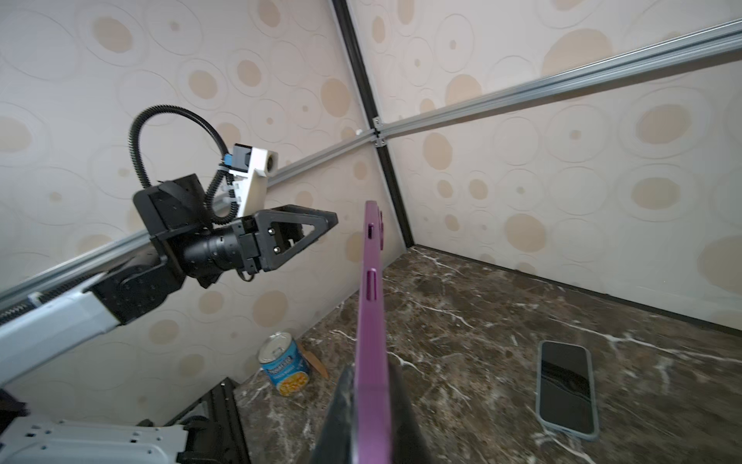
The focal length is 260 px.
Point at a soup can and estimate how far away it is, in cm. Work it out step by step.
Pixel: (284, 364)
Endpoints: (268, 338), (299, 390)
Span in pixels = √((299 - 268)² + (390 - 338)²) = 61 px
True span ≈ 13.2 cm
Distance from the camera = focal length × true span / span in pixels = 260 × 13.2 / 61 = 56.3 cm
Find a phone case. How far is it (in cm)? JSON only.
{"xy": [591, 437], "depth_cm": 36.4}
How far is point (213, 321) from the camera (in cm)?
68.6
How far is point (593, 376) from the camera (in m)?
0.434
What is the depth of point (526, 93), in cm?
50.3
